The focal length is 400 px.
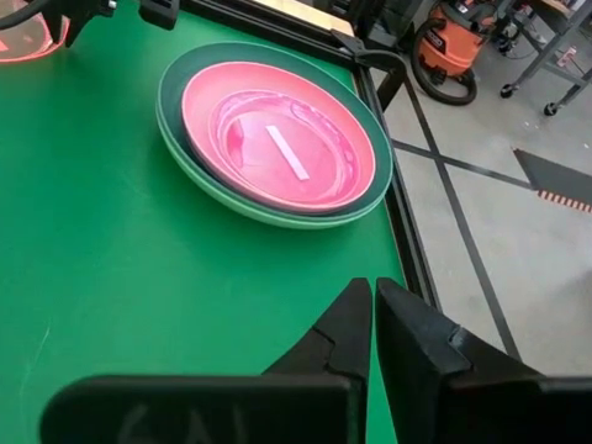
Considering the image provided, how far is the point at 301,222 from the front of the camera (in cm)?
34.7

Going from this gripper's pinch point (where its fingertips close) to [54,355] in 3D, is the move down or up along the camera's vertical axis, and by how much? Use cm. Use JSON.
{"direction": "down", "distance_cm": 6.3}

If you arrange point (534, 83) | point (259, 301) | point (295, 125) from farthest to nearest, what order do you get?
point (534, 83), point (295, 125), point (259, 301)

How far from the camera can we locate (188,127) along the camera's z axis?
0.346 m

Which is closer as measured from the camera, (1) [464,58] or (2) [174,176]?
(2) [174,176]

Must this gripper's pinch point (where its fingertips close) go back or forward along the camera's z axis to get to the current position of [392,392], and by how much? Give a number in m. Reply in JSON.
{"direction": "back", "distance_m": 0.024}

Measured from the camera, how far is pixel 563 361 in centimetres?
164.4

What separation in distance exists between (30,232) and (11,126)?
109mm

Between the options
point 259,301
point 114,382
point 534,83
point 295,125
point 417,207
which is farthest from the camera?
point 534,83

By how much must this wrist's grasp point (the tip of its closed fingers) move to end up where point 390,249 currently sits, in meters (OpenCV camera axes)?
(0.082, 0.010, 0.315)

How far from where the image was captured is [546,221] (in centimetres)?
231.7

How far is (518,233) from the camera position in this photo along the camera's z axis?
6.984 feet

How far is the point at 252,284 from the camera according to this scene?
33.8 centimetres

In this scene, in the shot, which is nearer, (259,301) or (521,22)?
(259,301)

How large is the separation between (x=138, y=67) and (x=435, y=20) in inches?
115.53

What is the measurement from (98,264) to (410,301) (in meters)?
0.274

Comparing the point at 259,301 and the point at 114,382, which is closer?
the point at 114,382

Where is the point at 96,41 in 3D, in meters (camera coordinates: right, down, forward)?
(-0.217, -0.198, 0.458)

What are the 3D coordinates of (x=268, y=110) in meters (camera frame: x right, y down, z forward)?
(-0.028, -0.119, 0.432)

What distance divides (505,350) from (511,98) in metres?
2.665

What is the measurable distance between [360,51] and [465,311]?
1327mm

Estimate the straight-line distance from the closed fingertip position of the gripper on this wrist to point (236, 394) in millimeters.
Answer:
76

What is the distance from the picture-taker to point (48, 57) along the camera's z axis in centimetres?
41.4

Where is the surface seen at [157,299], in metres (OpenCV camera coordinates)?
(-0.101, 0.057, 0.302)

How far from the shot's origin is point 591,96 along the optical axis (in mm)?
4438

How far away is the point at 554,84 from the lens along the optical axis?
4.109m

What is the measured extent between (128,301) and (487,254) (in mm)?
1941
